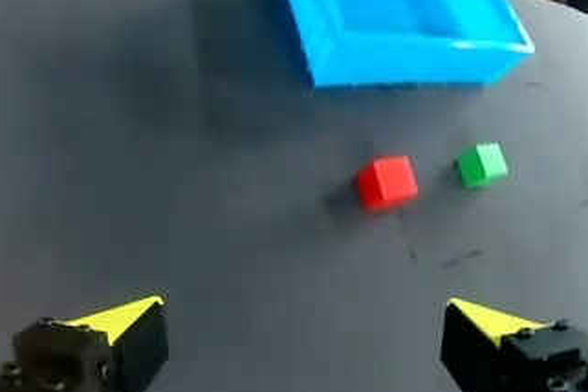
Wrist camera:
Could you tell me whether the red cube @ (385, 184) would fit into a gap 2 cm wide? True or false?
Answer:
false
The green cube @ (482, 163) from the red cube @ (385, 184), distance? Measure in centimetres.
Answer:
The distance is about 10.0 cm.
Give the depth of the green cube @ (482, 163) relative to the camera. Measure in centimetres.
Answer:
Close to 30.1 cm.
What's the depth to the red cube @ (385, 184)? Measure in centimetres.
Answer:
It's roughly 26.6 cm from the lens.
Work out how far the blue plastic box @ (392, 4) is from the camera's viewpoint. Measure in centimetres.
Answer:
Roughly 38.5 cm from the viewpoint.
